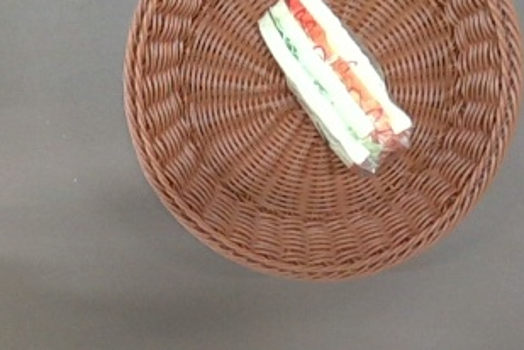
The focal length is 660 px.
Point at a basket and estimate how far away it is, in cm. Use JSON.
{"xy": [228, 182], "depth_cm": 55.5}
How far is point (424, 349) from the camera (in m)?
0.618
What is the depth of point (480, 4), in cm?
46.6
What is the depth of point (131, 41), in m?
0.476
